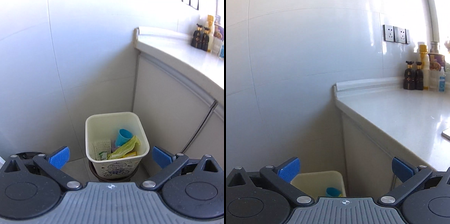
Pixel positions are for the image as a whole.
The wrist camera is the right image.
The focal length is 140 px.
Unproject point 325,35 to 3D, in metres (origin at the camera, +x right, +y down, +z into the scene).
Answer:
(-0.054, -0.315, 0.535)

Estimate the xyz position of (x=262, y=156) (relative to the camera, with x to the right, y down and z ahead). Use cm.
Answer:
(-35.6, 19.5, 58.4)

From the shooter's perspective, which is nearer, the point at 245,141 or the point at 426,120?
the point at 426,120

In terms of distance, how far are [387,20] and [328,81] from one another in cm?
43.2

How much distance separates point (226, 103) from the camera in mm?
476

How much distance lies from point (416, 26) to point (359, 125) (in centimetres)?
71.1

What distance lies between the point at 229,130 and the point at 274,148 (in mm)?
233

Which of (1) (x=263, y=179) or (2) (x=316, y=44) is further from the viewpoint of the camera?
(2) (x=316, y=44)

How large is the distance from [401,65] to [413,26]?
0.267 m

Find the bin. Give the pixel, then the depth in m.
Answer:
(307, 180), 0.574 m

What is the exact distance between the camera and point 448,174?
63 mm

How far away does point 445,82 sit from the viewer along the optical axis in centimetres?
59.6

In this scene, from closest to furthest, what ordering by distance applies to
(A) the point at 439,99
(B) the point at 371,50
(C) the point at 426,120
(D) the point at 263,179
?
1. (D) the point at 263,179
2. (C) the point at 426,120
3. (A) the point at 439,99
4. (B) the point at 371,50

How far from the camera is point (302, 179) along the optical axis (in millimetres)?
565

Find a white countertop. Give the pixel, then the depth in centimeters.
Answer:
[403,116], 37.0 centimeters

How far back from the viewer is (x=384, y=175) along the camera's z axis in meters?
0.359

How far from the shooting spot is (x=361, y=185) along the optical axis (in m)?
0.547

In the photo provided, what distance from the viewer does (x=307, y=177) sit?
1.879 feet

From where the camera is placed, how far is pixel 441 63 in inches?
24.79
